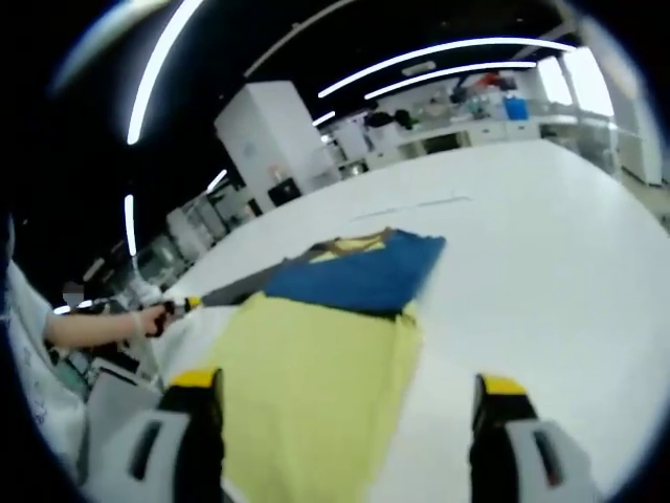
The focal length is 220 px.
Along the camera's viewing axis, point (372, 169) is 2290 mm out.
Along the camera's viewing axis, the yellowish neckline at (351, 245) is 413 mm out.
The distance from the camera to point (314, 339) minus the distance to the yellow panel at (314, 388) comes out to 61 mm.
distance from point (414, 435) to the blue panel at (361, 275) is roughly 229 mm
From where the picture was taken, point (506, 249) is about 226 mm away.
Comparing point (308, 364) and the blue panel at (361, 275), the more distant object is the blue panel at (361, 275).
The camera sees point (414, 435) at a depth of 124 mm.
